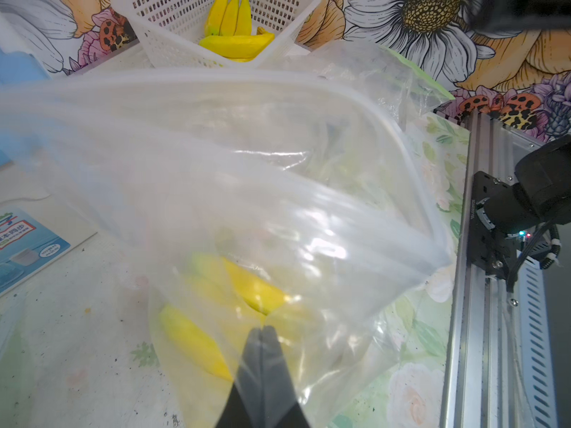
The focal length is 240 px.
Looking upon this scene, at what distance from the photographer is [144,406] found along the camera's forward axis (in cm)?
22.7

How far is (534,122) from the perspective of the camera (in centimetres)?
60.1

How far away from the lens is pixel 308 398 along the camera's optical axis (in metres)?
0.266

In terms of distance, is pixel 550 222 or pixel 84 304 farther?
pixel 550 222

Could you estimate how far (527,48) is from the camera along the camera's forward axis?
20.45 inches

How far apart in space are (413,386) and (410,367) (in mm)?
18

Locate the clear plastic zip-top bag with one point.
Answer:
(263, 166)

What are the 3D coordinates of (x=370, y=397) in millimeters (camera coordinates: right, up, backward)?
(93, -192, -284)

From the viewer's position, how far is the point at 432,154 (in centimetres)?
51.3

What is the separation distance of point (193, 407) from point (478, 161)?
2.086ft

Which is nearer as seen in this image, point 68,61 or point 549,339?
point 549,339

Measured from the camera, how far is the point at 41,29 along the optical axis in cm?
35.3

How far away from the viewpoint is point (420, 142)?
0.521m

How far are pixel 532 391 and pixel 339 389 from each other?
9.91 inches

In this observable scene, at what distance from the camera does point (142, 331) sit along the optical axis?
9.99 inches

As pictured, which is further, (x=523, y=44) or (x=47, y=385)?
(x=523, y=44)

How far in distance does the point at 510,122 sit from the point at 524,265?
14.69 inches

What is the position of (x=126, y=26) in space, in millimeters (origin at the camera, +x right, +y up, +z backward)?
(-342, 376, -472)
